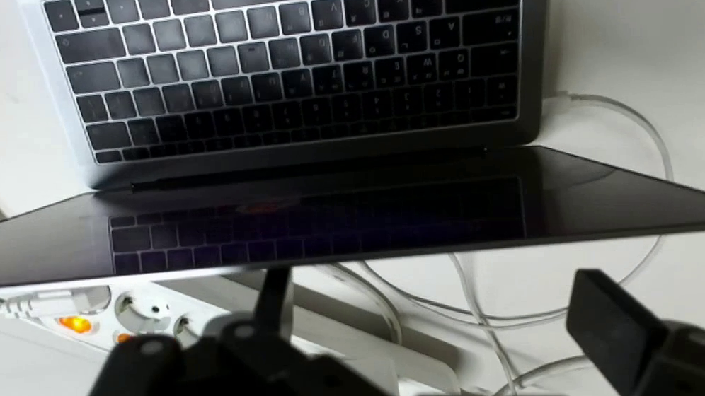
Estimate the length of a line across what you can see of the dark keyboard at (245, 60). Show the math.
Real size ≈ 28.0 cm
Edge pixels: (68, 80), (519, 30)
Size in pixels = √((519 - 68)² + (80 - 30)²) = 454 px
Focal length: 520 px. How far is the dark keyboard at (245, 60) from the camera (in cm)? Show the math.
Distance = focal length × real size / size in pixels = 520 × 28.0 / 454 = 32.1 cm
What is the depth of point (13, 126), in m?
0.354
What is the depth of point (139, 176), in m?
0.357
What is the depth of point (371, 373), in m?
0.346
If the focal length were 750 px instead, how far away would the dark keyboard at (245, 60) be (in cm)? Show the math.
Distance = focal length × real size / size in pixels = 750 × 28.0 / 454 = 46.3 cm
